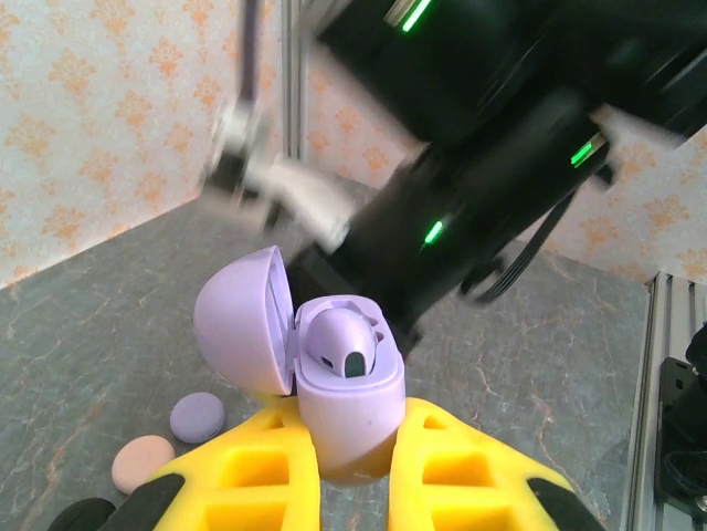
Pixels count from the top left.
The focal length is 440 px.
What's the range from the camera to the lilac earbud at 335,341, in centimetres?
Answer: approx. 7 centimetres
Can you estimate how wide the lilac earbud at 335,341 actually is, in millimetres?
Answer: approx. 13 millimetres
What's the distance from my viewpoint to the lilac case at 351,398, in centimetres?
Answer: approx. 7 centimetres
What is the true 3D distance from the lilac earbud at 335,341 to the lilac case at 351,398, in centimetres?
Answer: approx. 1 centimetre
